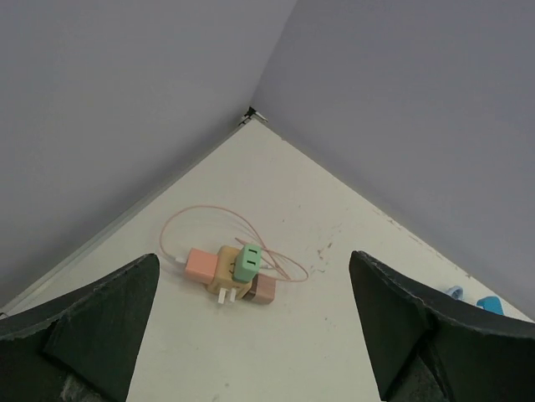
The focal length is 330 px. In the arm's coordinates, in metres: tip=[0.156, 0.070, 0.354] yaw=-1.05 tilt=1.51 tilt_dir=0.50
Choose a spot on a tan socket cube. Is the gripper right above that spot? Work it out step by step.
Tan socket cube: pixel (226, 268)
Spot straight below the gripper: (155, 385)
Offset right in the picture ≈ 0.063 m
Offset up in the picture ≈ 0.146 m
Picture right, in the arm's axes = (cos(yaw), sin(yaw)) = (cos(-1.05), sin(-1.05)) = (0.498, -0.867)
Picture up, in the arm's axes = (-sin(yaw), cos(yaw)) = (0.867, 0.498)
Move = offset right · picture right + offset up · picture up = 0.063 · (0.498, -0.867) + 0.146 · (0.867, 0.498) = (0.158, 0.018) m
Goal = tip + move = (0.156, 0.070) + (0.158, 0.018) = (0.314, 0.088) m
Length of the move = √(0.158² + 0.018²) = 0.159 m
Lined up (within 0.02 m)? 0.159 ≥ 0.02, so no
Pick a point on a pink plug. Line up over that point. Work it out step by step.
Pink plug: pixel (201, 265)
Spot straight below the gripper: (155, 385)
Offset right in the picture ≈ 0.028 m
Offset up in the picture ≈ 0.148 m
Picture right, in the arm's axes = (cos(yaw), sin(yaw)) = (cos(-1.05), sin(-1.05)) = (0.498, -0.867)
Picture up, in the arm's axes = (-sin(yaw), cos(yaw)) = (0.867, 0.498)
Move = offset right · picture right + offset up · picture up = 0.028 · (0.498, -0.867) + 0.148 · (0.867, 0.498) = (0.142, 0.049) m
Goal = tip + move = (0.156, 0.070) + (0.142, 0.049) = (0.298, 0.119) m
Length of the move = √(0.142² + 0.049²) = 0.150 m
Lined up before moving (within 0.02 m)? 0.150 ≥ 0.02, so no
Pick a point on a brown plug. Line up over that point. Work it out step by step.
Brown plug: pixel (265, 290)
Spot straight below the gripper: (155, 385)
Offset right in the picture ≈ 0.134 m
Offset up in the picture ≈ 0.135 m
Picture right, in the arm's axes = (cos(yaw), sin(yaw)) = (cos(-1.05), sin(-1.05)) = (0.498, -0.867)
Picture up, in the arm's axes = (-sin(yaw), cos(yaw)) = (0.867, 0.498)
Move = offset right · picture right + offset up · picture up = 0.134 · (0.498, -0.867) + 0.135 · (0.867, 0.498) = (0.184, -0.049) m
Goal = tip + move = (0.156, 0.070) + (0.184, -0.049) = (0.340, 0.021) m
Length of the move = √(0.184² + (-0.049)²) = 0.190 m
Lined up before moving (within 0.02 m)? 0.190 ≥ 0.02, so no
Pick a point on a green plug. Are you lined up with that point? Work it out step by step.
Green plug: pixel (248, 260)
Spot straight below the gripper: (155, 385)
Offset right in the picture ≈ 0.081 m
Offset up in the picture ≈ 0.140 m
Picture right, in the arm's axes = (cos(yaw), sin(yaw)) = (cos(-1.05), sin(-1.05)) = (0.498, -0.867)
Picture up, in the arm's axes = (-sin(yaw), cos(yaw)) = (0.867, 0.498)
Move = offset right · picture right + offset up · picture up = 0.081 · (0.498, -0.867) + 0.140 · (0.867, 0.498) = (0.162, -0.001) m
Goal = tip + move = (0.156, 0.070) + (0.162, -0.001) = (0.318, 0.069) m
Length of the move = √(0.162² + (-0.001)²) = 0.162 m
Lined up (within 0.02 m)? 0.162 ≥ 0.02, so no
